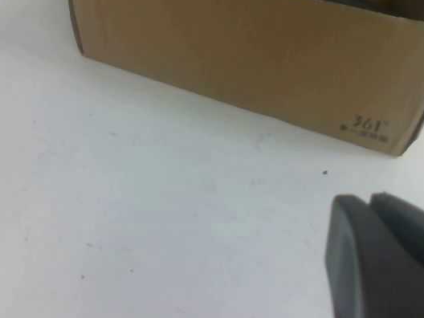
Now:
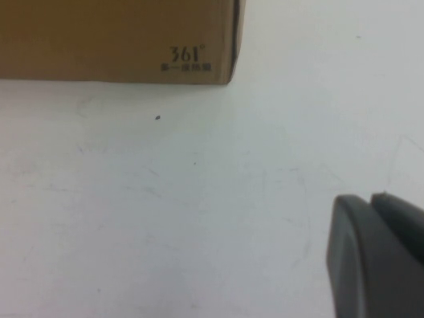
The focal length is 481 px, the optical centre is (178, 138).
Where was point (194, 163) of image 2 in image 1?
hidden
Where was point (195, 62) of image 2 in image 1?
[374, 132]
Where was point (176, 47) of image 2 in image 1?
[360, 116]
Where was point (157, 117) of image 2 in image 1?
[325, 172]
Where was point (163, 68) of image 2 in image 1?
[341, 128]
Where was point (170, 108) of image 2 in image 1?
[339, 165]
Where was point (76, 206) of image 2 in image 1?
[244, 236]
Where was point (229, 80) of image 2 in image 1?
[401, 154]
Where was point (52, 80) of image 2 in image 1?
[238, 105]
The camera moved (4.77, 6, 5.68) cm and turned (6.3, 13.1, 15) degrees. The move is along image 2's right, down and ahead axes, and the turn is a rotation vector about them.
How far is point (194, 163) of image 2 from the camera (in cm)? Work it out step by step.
Match in image 1: hidden, so can't triangulate
Depth by eye ≈ 28.2 cm
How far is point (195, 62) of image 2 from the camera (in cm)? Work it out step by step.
Match in image 1: (374, 132)
Lens distortion: small
Without the rotation = (374, 132) rotated by (-6.3, -13.1, -15) degrees = (255, 150)
Parallax in y = 150 − 62 = 88 px
Pixels from centre = 150 − 138 = 12 px
Depth = (focal length × move down − pixels from centre × move ahead) ÷ parallax = (481 × 6 − 12 × 5.68) ÷ 88 = (2886 − 68.16) ÷ 88 = 2817.84 ÷ 88 = 32.0 cm
